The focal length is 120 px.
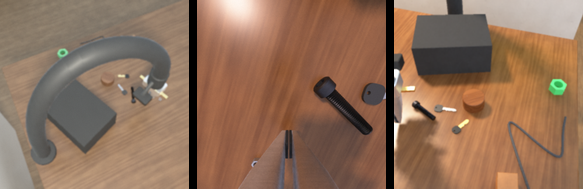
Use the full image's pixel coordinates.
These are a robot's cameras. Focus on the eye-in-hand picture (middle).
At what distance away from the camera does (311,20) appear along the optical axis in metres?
0.10

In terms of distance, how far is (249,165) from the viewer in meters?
0.13

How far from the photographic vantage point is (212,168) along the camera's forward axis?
0.414 ft

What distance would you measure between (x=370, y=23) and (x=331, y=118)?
3.81 inches

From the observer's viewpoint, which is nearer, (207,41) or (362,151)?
(207,41)

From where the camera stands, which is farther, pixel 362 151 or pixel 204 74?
pixel 362 151

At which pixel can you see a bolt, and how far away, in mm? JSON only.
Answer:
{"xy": [341, 104], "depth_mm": 106}

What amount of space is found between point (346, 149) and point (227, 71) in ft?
0.49

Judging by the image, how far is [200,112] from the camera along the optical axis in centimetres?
11.3

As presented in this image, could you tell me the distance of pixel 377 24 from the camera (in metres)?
0.11

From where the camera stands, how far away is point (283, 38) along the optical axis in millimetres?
104

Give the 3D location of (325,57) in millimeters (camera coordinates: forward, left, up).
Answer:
(110, -33, 34)

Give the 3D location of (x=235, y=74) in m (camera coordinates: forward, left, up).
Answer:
(0.108, 0.051, 0.018)

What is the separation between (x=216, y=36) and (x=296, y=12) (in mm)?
72

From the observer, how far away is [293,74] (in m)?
0.11

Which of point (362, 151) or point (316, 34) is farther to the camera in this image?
point (362, 151)

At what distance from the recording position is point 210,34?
0.10 meters

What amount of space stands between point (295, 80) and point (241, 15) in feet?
0.23
